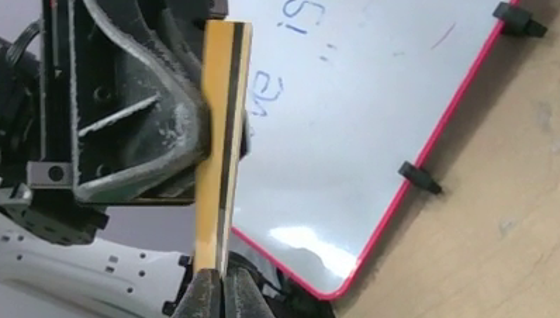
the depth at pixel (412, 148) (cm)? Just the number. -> 56.5
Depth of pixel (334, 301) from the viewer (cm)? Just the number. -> 61.3
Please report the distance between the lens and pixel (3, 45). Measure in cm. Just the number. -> 29.7
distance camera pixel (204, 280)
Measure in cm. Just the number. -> 12.8
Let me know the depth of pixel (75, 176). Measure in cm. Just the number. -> 22.1
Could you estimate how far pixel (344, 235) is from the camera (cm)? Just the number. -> 58.9
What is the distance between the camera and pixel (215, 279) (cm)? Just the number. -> 13.0
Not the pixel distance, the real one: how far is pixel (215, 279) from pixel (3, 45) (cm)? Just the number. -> 22.3
